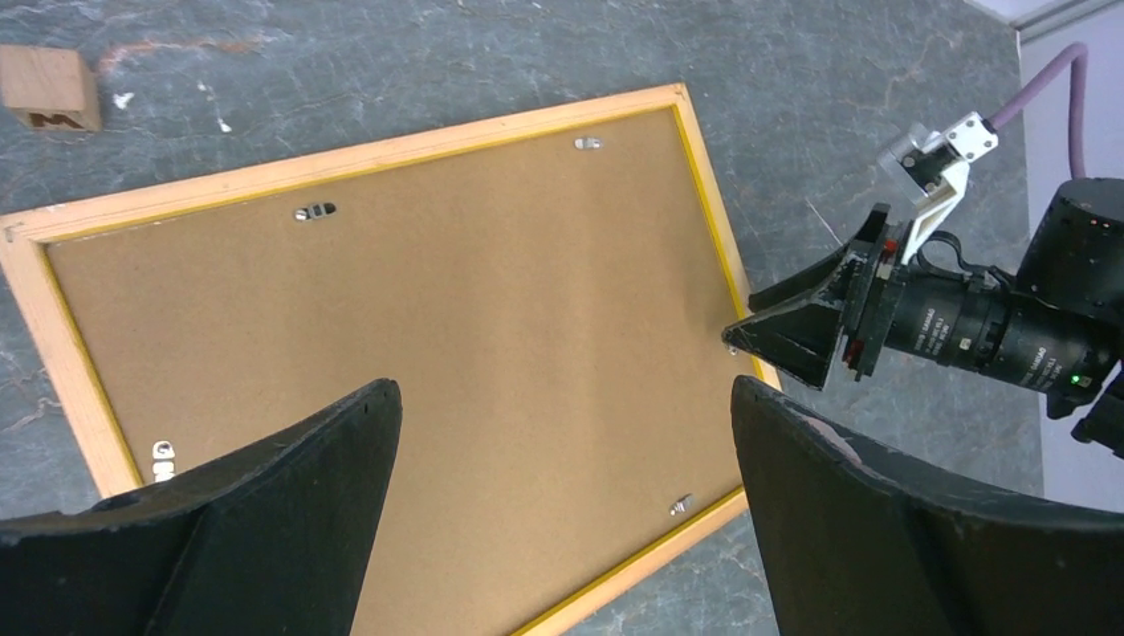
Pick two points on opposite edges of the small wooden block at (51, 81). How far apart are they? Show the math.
Actual size: about 3.9 cm
Edges: (49, 129), (53, 48)
Size in pixels = sqrt((53 - 49)^2 + (129 - 48)^2) = 81 px
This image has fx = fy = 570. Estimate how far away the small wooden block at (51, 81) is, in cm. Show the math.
Distance from the camera = focal length * actual size / size in pixels = 570 * 3.9 / 81 = 27.4 cm
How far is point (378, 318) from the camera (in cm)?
34.8
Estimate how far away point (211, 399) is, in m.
0.31
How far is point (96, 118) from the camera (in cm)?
29.4
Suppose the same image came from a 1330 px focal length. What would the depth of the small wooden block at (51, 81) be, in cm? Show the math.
Distance from the camera = focal length * actual size / size in pixels = 1330 * 3.9 / 81 = 64.0 cm
